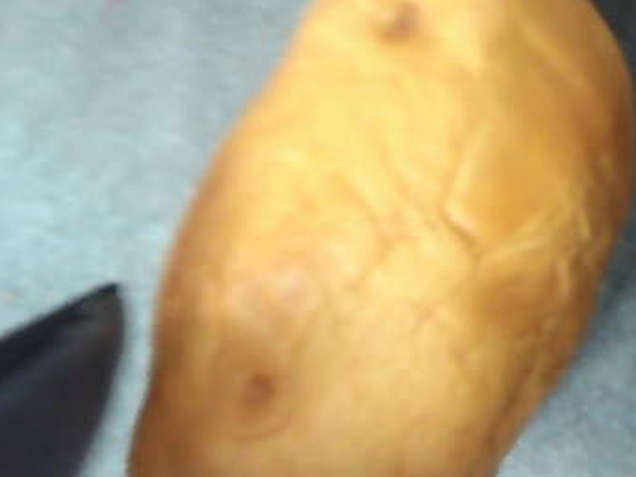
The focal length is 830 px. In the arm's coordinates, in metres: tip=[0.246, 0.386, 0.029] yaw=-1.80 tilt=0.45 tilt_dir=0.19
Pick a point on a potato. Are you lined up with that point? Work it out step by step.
Potato: pixel (399, 234)
Going straight down, the gripper lands at: (424, 305)
Offset right in the picture ≈ 0.004 m
Offset up in the picture ≈ 0.014 m
Picture right, in the arm's axes = (cos(yaw), sin(yaw)) = (cos(-1.80), sin(-1.80)) = (-0.227, -0.974)
Picture up, in the arm's axes = (-sin(yaw), cos(yaw)) = (0.974, -0.227)
Move = offset right × picture right + offset up × picture up = 0.004 × (-0.227, -0.974) + 0.014 × (0.974, -0.227) = (0.013, -0.007) m
Goal = tip + move = (0.246, 0.386) + (0.013, -0.007) = (0.259, 0.379) m
Distance to move = √(0.013² + (-0.007)²) = 0.015 m
Lined up (within 0.02 m)? 0.015 < 0.02, so yes
